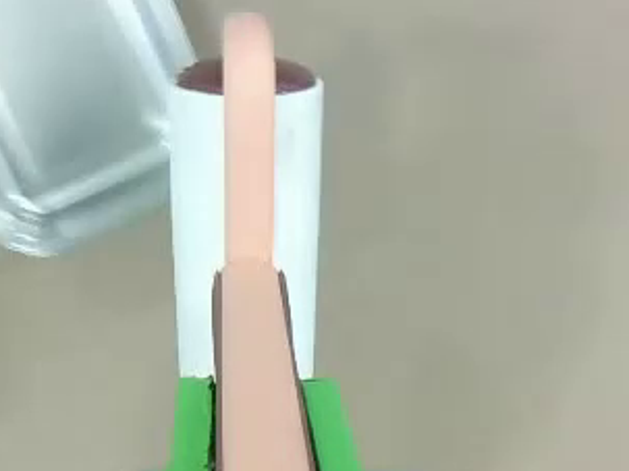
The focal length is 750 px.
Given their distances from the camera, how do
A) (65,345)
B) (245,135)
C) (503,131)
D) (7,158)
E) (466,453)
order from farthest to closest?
(466,453)
(503,131)
(65,345)
(7,158)
(245,135)

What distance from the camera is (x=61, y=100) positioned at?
0.391 m

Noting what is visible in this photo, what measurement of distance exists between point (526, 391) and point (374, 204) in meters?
0.190

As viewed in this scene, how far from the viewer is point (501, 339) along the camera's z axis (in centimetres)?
51.2

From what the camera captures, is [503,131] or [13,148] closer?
[13,148]

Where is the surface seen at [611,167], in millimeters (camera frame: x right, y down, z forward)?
(212, -49, 509)

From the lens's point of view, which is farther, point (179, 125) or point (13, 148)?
point (13, 148)

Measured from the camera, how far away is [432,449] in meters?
0.516

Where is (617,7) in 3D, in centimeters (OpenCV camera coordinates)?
(21.3, -15.9, 48.4)

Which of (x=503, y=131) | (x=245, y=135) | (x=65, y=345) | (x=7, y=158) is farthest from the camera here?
(x=503, y=131)

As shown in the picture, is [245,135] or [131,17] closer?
[245,135]

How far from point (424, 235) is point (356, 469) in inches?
14.04

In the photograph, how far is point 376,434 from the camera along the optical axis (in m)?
0.498

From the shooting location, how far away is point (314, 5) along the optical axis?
42.3 centimetres

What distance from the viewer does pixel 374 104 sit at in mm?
446

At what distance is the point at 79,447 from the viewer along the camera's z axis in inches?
17.23

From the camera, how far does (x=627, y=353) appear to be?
55.4 cm

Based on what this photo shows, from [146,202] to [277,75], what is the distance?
19.4 centimetres

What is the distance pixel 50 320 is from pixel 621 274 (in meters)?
0.401

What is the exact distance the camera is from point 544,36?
471mm

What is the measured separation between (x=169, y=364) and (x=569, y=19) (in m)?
0.343

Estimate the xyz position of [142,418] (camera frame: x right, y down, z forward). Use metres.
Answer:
(-0.105, 0.112, 0.445)

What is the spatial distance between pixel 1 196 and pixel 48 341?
0.097 m
